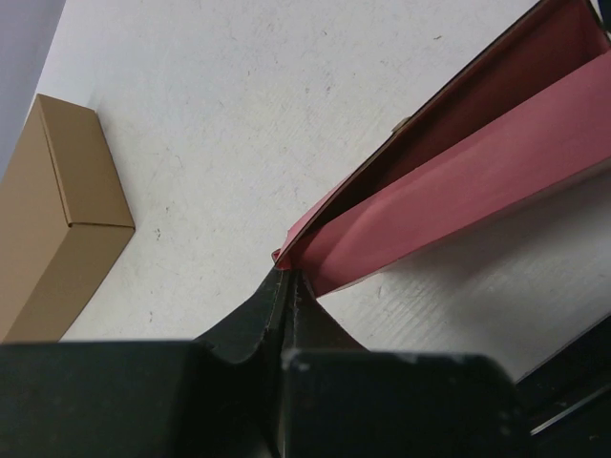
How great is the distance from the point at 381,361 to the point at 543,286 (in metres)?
0.160

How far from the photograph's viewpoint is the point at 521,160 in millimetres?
87

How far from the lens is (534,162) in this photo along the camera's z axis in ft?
0.283

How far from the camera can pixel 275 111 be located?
0.263m

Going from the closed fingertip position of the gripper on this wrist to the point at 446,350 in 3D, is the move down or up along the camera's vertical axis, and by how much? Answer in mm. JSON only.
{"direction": "down", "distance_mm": 41}

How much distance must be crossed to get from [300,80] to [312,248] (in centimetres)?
15.9

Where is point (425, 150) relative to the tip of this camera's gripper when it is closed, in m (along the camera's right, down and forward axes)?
(0.043, -0.043, -0.033)

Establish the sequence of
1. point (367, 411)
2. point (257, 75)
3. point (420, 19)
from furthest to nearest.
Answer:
point (257, 75) > point (420, 19) > point (367, 411)

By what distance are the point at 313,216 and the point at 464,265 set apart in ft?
0.307

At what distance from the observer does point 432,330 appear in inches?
7.41

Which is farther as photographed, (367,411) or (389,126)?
(389,126)

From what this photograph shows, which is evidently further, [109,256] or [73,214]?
[109,256]

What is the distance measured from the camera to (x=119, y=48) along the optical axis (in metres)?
0.419

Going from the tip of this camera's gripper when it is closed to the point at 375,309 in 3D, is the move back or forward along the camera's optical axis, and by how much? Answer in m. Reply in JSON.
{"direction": "forward", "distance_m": 0.059}

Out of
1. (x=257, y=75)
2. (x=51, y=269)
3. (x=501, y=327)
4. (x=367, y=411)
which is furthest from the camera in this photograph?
(x=51, y=269)

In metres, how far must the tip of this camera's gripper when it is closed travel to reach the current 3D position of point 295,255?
0.015

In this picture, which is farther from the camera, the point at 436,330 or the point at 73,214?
the point at 73,214

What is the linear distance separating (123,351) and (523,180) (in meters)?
0.091

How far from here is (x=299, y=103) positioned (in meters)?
0.249

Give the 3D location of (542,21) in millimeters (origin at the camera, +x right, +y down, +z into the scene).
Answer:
(59, -53, 92)

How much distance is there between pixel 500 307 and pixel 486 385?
0.159m

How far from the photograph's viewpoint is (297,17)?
255mm

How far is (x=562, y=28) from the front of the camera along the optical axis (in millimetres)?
91

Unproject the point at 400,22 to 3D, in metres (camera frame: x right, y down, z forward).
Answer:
(0.054, -0.117, 0.207)

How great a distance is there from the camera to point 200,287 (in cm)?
30.4

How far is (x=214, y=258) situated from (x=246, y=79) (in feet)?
0.456

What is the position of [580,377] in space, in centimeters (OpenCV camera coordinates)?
(11.2, 5.8, 15.0)
